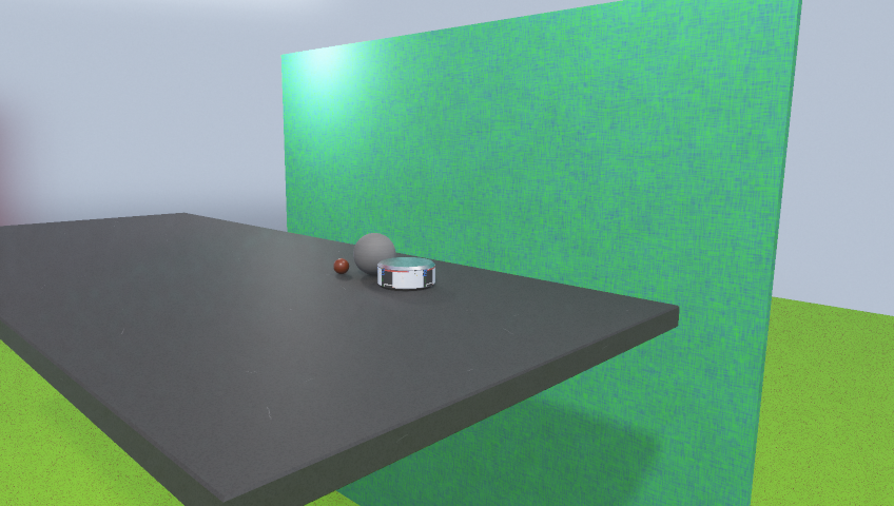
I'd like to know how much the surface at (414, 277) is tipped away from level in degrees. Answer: 90 deg
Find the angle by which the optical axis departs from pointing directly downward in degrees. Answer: 80 deg
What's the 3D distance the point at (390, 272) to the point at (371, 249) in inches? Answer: 3.4 inches
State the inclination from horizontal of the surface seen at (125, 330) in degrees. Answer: 0 deg
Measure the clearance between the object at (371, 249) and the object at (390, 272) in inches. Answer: 0.5 inches
